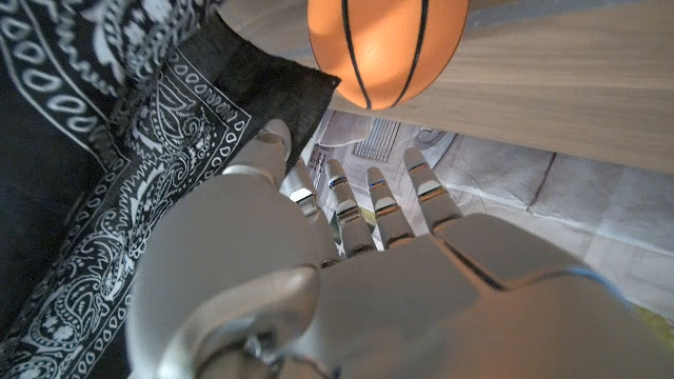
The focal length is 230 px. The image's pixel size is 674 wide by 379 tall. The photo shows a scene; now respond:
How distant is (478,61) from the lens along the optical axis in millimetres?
261

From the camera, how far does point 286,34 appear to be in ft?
1.339

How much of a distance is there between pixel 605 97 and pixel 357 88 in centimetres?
25.5

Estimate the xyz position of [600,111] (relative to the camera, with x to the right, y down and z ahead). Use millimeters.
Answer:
(284, -82, 248)

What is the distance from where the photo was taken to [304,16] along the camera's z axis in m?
0.332

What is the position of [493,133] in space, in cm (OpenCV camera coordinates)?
(27.5, -9.8, 39.9)

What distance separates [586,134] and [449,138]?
22.5cm

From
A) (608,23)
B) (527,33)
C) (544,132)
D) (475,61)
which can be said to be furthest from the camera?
(544,132)

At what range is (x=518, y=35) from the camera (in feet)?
0.688

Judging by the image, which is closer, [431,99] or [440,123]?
[431,99]

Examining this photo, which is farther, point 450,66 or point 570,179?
point 570,179

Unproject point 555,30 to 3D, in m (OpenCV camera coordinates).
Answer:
(0.182, -0.124, 0.191)

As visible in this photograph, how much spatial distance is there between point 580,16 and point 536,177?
10.24 inches

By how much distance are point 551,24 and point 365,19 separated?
0.166 metres

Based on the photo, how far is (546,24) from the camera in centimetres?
19.0

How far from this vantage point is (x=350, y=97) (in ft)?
0.606

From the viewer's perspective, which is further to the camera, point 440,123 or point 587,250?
point 440,123

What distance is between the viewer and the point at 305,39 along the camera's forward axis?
0.395 metres

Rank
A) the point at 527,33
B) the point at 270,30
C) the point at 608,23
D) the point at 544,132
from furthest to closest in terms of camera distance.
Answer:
1. the point at 270,30
2. the point at 544,132
3. the point at 527,33
4. the point at 608,23

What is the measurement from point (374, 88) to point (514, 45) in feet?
0.539

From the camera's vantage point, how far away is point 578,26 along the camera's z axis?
18.0 cm

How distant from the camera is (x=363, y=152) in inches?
27.11

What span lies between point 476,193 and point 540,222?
10.2cm
